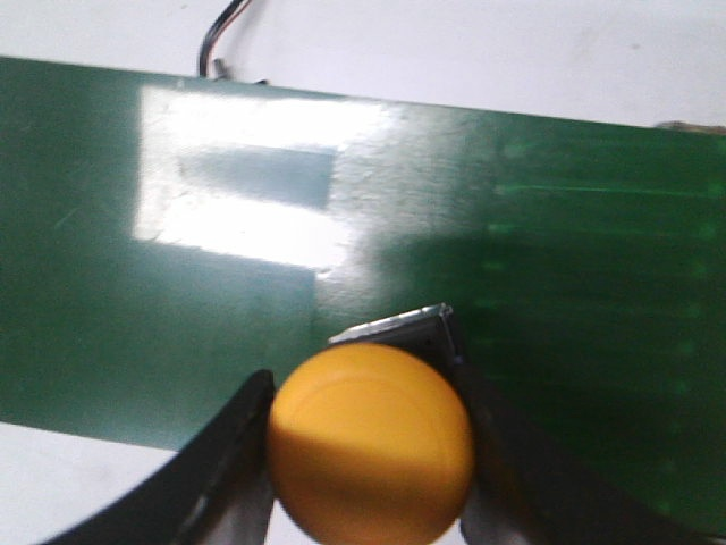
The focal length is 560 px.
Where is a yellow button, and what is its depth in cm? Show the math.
Location: (371, 444)
Endpoints: (268, 443), (473, 443)
Span in pixels = 473 - 268 = 205 px
Physical span ~ 3.5 cm
Distance = focal length * physical span / span in pixels = 560 * 3.5 / 205 = 9.6 cm
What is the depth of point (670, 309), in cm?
20.9
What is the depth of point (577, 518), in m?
0.064
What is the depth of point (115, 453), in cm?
30.3
